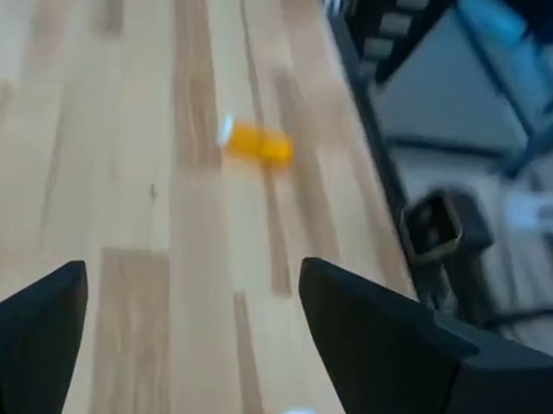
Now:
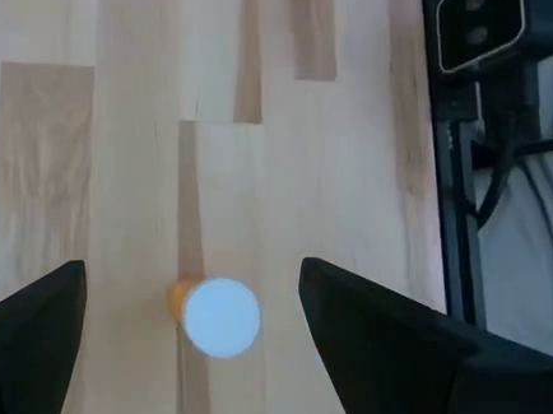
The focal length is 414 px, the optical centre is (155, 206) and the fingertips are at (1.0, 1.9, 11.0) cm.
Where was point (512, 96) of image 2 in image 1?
[467, 279]
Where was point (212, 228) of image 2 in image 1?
[266, 380]
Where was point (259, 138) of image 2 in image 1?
[292, 309]
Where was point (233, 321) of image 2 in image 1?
out of view
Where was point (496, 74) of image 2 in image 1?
[454, 263]
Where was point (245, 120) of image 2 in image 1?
[280, 295]
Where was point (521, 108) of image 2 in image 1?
[475, 288]
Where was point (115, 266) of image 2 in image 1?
[192, 413]
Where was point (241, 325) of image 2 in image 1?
out of view
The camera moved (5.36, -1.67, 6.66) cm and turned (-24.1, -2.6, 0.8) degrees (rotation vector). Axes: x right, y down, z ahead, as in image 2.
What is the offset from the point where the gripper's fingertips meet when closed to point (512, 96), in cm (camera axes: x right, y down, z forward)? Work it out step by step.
In image 1: (467, 279)
Lens distortion: small
With the camera's turn undone = (467, 279) rotated by (24.1, 2.6, -0.8) degrees = (503, 97)
Parallax in x = 503 − 512 = -9 px, too small to triangulate
Estimated depth ≈ 19.2 cm
Right of the camera ≈ 16.8 cm
Down from the camera ≈ -5.2 cm
Offset = (right, down, depth) − fingertips = (16.8, -5.2, 19.2) − (1.0, 1.9, 11.0) = (15.8, -7.1, 8.2) cm
Between the fingers? no
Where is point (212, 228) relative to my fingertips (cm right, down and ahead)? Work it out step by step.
In image 1: (266, 380)
Lens distortion: small
With the camera's turn undone = (266, 380) rotated by (24.1, 2.6, -0.8) degrees = (278, 196)
Parallax in x = 278 − 212 = 66 px
Pixels from centre = 278 − 155 = 123 px
Depth = (focal length × move right − pixels from centre × move ahead) / parallax = (414 × 5.36 − 123 × 6.66) / 66 = (2219.04 − 819.18) / 66 = 1399.86 / 66 = 21.2 cm
Right of the camera = (x − centre x) × depth / focal length = (212 − 155) × 21.2 / 414 = 2.9 cm
Down from the camera = (y − centre y) × depth / focal length = (228 − 206) × 21.2 / 414 = 1.1 cm
Offset = (right, down, depth) − fingertips = (2.9, 1.1, 21.2) − (1.0, 1.9, 11.0) = (1.9, -0.8, 10.2) cm
Between the fingers? no
